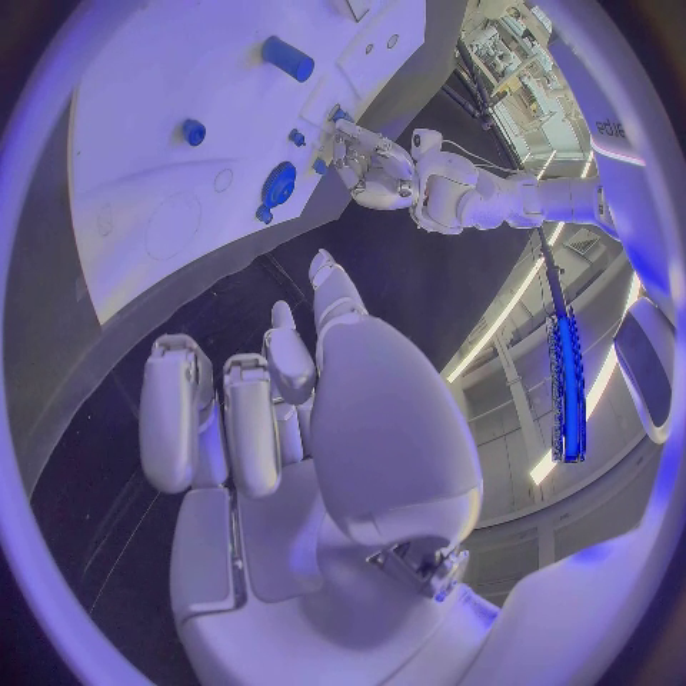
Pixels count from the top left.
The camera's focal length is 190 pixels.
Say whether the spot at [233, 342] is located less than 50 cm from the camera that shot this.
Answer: No.
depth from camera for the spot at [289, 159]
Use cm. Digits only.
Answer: 21.5
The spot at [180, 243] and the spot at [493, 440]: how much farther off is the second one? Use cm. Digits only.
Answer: 185.5
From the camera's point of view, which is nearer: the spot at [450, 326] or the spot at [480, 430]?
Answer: spot at [450, 326]
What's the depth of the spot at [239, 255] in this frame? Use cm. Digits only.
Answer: 29.4
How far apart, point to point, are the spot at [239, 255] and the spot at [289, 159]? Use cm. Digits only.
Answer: 15.3
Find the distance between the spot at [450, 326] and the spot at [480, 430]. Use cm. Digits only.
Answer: 195.6
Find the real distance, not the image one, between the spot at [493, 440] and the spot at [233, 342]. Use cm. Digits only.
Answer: 308.4
